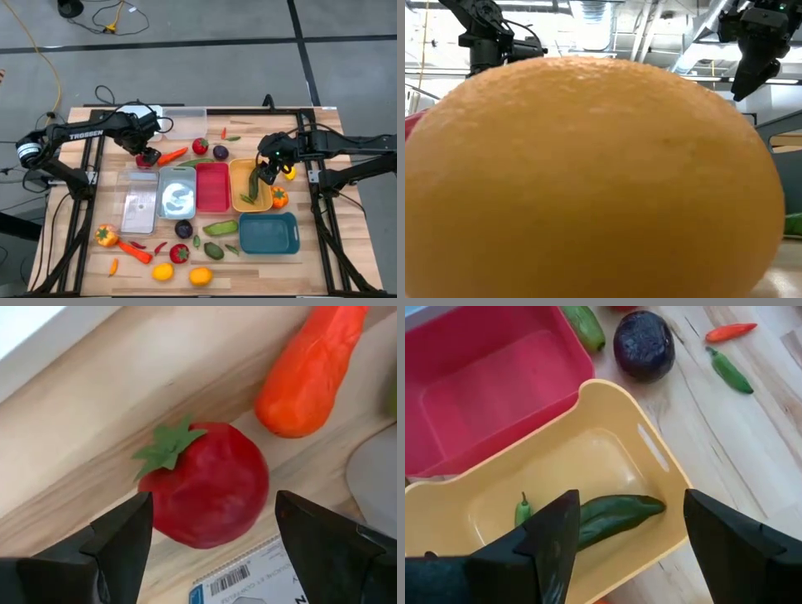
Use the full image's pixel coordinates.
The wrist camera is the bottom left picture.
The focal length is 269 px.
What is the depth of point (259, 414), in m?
0.145
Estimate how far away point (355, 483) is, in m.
0.174
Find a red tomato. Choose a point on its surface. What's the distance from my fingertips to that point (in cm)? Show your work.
Where the fingertips would meet: at (215, 505), depth ≈ 11.0 cm
Red tomato: at (208, 485), depth ≈ 12.5 cm
Forward = object depth - fingertip depth = 12.5 - 11.0 = 1.5 cm
Right of the fingertips ≈ -0.2 cm
Down from the fingertips ≈ -0.7 cm
Distance = √(forward² + right² + down²) = √(1.5² + (-0.2)² + (-0.7)²) = 1.7 cm
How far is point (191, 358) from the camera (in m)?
0.162
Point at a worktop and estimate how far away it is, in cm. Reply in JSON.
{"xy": [55, 447], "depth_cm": 17.3}
